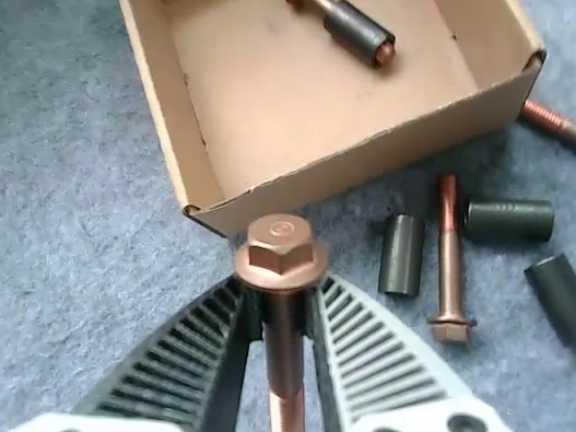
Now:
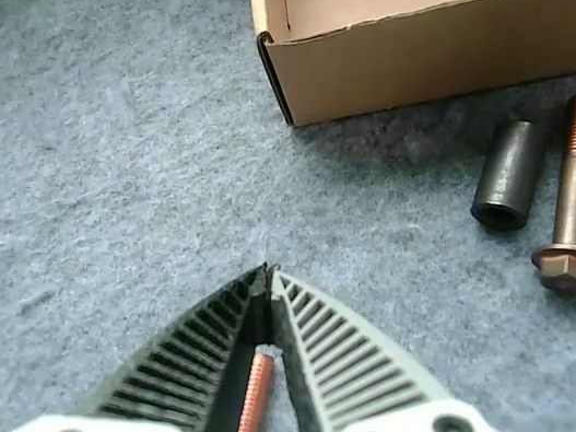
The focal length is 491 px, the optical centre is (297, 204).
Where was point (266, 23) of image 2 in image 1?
[186, 195]
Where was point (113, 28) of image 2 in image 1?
[49, 165]
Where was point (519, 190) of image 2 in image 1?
[408, 274]
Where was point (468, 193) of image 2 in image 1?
[375, 270]
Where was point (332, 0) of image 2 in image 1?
[235, 110]
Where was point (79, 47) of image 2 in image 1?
[23, 188]
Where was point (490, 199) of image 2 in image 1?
[387, 287]
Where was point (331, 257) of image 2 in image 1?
hidden
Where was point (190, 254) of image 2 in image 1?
hidden
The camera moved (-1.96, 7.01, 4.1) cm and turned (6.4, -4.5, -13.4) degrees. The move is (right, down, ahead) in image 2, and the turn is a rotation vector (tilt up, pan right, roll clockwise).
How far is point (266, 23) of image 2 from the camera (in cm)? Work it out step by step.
Same point in image 1: (186, 195)
Lens distortion: small
Corrected for the turn = (186, 195) rotated by (-6.4, 4.5, 13.4) degrees = (224, 228)
Parallax in y = 228 − 23 = 205 px
Pixels from centre = 228 − 204 = 24 px
Depth = (focal length × move down − pixels from centre × move ahead) ÷ parallax = (491 × 7.01 − 24 × 4.1) ÷ 205 = (3441.91 − 98.4) ÷ 205 = 3343.51 ÷ 205 = 16.3 cm
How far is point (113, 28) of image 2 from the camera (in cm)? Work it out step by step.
Same point in image 1: (49, 165)
Lens distortion: small
Corrected for the turn = (49, 165) rotated by (-6.4, 4.5, 13.4) degrees = (106, 170)
Parallax in y = 170 − 28 = 142 px
Pixels from centre = 170 − 204 = -34 px
Depth = (focal length × move down − pixels from centre × move ahead) ÷ parallax = (491 × 7.01 − (-34) × 4.1) ÷ 142 = (3441.91 − (-139.4)) ÷ 142 = 3581.31 ÷ 142 = 25.2 cm
